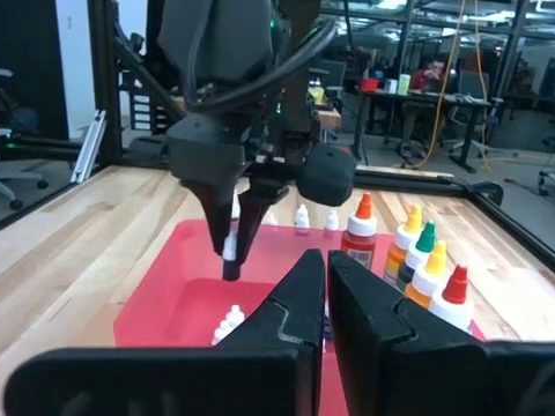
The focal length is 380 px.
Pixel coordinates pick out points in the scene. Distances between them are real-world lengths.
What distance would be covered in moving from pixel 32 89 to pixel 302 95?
3590mm

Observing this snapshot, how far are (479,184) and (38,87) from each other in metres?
3.50

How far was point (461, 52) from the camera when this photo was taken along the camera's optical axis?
3.95 metres

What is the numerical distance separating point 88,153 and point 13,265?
1.148 feet

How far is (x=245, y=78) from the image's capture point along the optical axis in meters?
0.21

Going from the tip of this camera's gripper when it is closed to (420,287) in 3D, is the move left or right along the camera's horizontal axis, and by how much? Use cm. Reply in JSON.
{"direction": "right", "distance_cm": 8.9}

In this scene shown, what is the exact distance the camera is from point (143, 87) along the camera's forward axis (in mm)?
739

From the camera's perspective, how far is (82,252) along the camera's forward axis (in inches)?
17.81

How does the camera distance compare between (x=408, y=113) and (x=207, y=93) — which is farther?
(x=408, y=113)

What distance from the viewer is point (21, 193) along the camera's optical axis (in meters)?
2.60

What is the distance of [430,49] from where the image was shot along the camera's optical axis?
3.94 meters

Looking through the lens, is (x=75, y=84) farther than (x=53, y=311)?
Yes

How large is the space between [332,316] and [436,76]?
4395mm

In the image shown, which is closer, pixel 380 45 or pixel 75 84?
pixel 75 84

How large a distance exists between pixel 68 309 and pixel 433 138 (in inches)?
178.69

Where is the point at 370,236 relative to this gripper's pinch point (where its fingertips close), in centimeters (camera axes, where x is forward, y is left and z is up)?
(25.3, -7.4, -0.9)

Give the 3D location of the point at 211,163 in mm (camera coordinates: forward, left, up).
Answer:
(243, 42, 28)

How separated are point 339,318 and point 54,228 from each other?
516 millimetres

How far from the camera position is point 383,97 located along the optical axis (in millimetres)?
3951

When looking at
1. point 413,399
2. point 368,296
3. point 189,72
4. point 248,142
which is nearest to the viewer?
point 413,399

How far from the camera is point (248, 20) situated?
0.20 meters

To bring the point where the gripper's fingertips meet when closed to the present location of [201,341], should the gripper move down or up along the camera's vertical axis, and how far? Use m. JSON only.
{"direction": "down", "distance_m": 0.097}

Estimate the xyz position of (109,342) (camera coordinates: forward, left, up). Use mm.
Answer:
(321, 140, -113)

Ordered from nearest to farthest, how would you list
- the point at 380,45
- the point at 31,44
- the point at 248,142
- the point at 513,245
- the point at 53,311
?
1. the point at 248,142
2. the point at 53,311
3. the point at 513,245
4. the point at 31,44
5. the point at 380,45

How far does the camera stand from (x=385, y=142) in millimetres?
4648

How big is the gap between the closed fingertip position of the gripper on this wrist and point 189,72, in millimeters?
148

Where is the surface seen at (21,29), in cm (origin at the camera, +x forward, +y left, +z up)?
(298.0, 197.0, 137.8)
